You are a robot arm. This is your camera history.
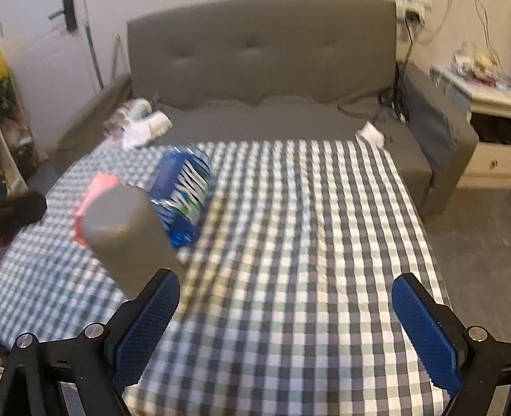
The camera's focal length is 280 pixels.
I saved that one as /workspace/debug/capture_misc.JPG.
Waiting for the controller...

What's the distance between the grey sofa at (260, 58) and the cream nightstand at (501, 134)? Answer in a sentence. The vector from the grey sofa at (260, 58) to the cream nightstand at (501, 134) has a length of 120.0 cm.
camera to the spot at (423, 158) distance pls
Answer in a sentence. The camera sees the spot at (423, 158) at a depth of 72.3 cm.
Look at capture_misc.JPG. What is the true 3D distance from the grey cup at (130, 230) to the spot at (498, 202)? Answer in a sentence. The real-world distance between the grey cup at (130, 230) and the spot at (498, 202) is approximately 138.6 cm.
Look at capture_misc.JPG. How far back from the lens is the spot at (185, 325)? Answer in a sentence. The z-distance from the camera to the spot at (185, 325) is 22.9 cm.
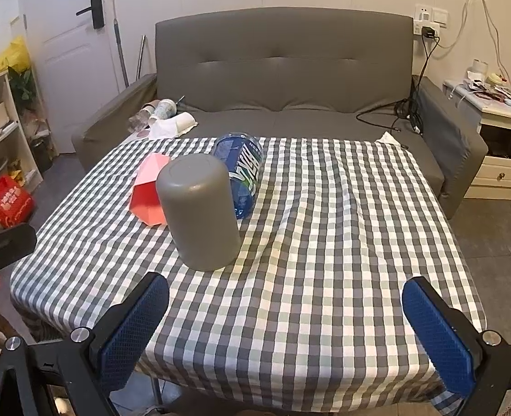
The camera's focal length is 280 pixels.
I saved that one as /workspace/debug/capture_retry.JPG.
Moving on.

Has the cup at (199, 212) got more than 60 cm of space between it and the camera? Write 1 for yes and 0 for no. 0
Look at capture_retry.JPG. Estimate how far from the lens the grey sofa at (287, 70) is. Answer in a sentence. The estimated depth of the grey sofa at (287, 70) from the camera is 106.1 cm.
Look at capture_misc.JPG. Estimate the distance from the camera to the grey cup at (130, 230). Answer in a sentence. The camera is separated from the grey cup at (130, 230) by 19.4 cm.
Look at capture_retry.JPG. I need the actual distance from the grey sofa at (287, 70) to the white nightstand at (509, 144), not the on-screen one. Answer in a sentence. A string stretched from the grey sofa at (287, 70) to the white nightstand at (509, 144) would measure 119.8 cm.
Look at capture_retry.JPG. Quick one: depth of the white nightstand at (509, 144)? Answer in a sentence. The distance from the camera to the white nightstand at (509, 144) comes out to 96.8 cm.
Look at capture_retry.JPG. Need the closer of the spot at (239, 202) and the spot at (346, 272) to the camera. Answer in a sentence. Measured from the camera, the closer of the spot at (239, 202) and the spot at (346, 272) is the spot at (346, 272).
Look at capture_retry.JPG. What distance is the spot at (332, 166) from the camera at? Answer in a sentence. The depth of the spot at (332, 166) is 40.3 cm.
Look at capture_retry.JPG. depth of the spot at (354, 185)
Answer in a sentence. The distance from the camera to the spot at (354, 185) comes out to 37.2 cm.
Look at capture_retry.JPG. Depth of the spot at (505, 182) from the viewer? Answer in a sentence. The distance from the camera to the spot at (505, 182) comes out to 92.5 cm.
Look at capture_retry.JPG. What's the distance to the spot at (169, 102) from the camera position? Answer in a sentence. The spot at (169, 102) sits 112.1 cm from the camera.
